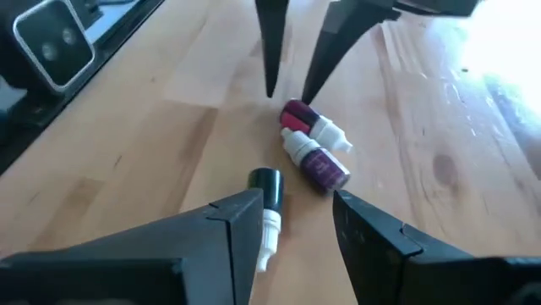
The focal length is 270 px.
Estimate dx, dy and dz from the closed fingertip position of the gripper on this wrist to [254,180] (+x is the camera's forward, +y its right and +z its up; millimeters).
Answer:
(32, -21, 5)

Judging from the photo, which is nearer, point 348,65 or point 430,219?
point 430,219

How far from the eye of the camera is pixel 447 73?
255mm

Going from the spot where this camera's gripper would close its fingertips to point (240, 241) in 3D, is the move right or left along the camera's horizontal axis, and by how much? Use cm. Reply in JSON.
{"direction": "left", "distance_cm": 1.9}

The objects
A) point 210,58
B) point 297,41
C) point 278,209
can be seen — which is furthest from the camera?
point 297,41

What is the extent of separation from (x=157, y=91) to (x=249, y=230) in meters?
0.154

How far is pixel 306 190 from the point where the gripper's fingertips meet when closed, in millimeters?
50

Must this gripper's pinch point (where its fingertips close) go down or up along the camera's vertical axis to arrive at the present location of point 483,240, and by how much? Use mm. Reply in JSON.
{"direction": "down", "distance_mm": 29}

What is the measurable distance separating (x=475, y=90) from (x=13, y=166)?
34.0 cm

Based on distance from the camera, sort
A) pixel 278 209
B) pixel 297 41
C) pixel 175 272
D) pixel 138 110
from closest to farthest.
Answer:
pixel 175 272
pixel 278 209
pixel 138 110
pixel 297 41

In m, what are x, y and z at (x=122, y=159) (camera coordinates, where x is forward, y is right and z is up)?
(0.157, -0.087, -0.003)

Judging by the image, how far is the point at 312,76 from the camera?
192 mm

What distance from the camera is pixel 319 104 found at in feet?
0.678

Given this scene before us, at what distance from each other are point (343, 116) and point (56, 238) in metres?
0.182

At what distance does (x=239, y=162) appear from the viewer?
0.542ft

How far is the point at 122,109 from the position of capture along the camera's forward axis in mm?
180

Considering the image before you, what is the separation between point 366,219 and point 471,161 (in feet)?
0.513

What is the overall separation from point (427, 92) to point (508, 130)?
0.066 meters

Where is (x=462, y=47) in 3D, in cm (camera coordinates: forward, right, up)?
(29.3, 20.2, 11.5)

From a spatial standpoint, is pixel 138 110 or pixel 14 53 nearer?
pixel 14 53

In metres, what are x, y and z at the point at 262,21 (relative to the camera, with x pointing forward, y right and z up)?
(0.164, -0.007, 0.079)

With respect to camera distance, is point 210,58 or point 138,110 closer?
point 138,110

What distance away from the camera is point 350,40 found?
171mm

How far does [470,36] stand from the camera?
31.1 cm

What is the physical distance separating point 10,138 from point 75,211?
0.216 ft

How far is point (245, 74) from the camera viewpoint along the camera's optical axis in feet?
0.717

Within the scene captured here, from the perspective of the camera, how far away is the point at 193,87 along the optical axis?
0.202 metres
